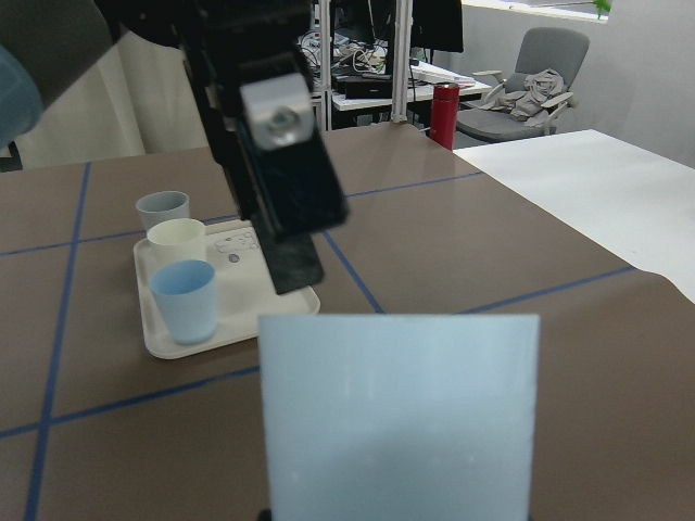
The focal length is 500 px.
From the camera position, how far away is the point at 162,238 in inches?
27.58

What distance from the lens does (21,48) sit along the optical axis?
0.716 ft

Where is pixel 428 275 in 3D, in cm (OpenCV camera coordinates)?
(11.8, 2.4, 74.4)

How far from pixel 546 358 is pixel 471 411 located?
0.53 meters

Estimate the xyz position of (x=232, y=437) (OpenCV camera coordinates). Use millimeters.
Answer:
(-116, 179, 502)

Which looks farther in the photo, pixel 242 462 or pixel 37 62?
pixel 242 462

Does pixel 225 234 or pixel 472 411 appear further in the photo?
pixel 225 234

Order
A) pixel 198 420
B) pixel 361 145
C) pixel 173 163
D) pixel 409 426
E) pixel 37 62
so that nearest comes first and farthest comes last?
pixel 409 426 < pixel 37 62 < pixel 198 420 < pixel 173 163 < pixel 361 145

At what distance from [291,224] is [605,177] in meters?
1.33

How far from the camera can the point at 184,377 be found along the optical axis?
57.3 centimetres

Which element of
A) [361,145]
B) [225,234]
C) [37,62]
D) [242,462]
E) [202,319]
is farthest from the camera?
[361,145]

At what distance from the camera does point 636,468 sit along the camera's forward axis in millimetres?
468

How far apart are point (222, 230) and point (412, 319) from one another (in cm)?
78.8

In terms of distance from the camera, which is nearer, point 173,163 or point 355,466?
point 355,466

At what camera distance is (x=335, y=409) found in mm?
112

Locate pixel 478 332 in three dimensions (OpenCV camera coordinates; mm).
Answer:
(29, 16, 111)

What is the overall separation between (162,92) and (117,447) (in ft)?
4.74

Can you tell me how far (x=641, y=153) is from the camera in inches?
56.98

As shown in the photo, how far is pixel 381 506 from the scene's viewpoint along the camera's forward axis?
0.11 meters

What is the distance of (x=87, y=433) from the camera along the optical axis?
50.7cm

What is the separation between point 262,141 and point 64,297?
2.163 feet

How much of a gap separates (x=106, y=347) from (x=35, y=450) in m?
0.15

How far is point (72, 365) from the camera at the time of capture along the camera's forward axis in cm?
59.1
